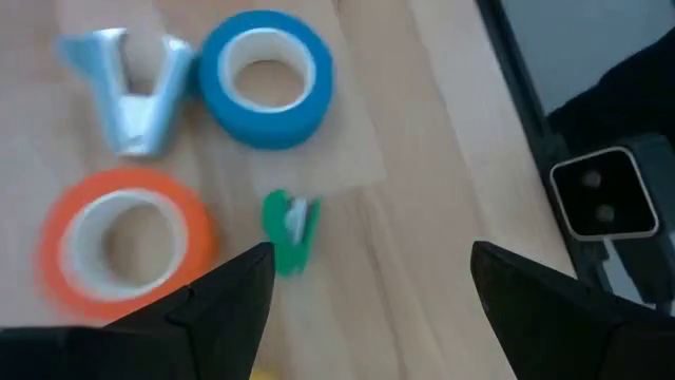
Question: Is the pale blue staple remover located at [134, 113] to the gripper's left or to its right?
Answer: left

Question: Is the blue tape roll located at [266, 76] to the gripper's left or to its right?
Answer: left

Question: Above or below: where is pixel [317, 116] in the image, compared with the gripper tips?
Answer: above

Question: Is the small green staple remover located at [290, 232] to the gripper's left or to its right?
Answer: left

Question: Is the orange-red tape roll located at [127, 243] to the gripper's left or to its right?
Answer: left

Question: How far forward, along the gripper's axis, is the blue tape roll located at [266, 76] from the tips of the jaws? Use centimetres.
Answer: about 8.8 cm

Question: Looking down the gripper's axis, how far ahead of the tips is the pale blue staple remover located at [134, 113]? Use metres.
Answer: about 0.054 m

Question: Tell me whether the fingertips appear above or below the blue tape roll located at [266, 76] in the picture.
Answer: below

